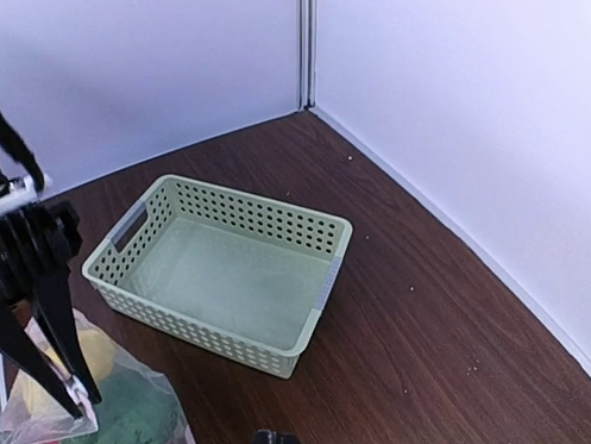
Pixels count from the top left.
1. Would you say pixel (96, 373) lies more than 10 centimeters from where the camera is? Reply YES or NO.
YES
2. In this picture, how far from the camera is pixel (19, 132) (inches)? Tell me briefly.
Seen from the camera, pixel (19, 132) lies at a depth of 23.8 inches.
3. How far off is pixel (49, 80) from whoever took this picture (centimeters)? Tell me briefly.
From the lens, pixel (49, 80) is about 58.8 centimeters away.
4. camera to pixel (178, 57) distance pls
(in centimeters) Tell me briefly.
From the lens, pixel (178, 57) is about 71.1 centimeters away.
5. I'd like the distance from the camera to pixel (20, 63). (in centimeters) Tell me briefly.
From the viewpoint of this photo, pixel (20, 63) is 54.0 centimeters away.
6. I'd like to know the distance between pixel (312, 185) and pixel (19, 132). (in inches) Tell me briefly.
The segment joining pixel (312, 185) and pixel (19, 132) has a length of 21.5 inches.
